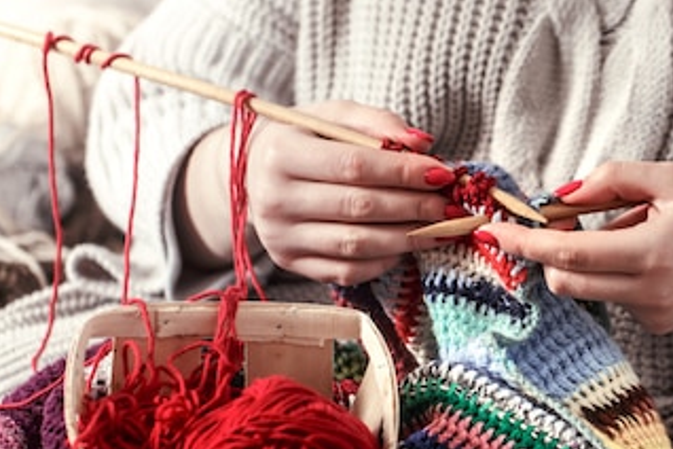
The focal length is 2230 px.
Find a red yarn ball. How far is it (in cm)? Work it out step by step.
Pixel: (278, 439)
Endpoints: (180, 443), (375, 437)
Size in pixels = √((375 − 180)² + (443 − 437)²) = 195 px
Actual size ≈ 8.2 cm
Distance from the camera = focal length × actual size ÷ size in pixels = 2230 × 8.2 ÷ 195 = 93.8 cm
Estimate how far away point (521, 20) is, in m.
1.202
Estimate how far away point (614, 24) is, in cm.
119.7
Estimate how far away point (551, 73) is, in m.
1.215
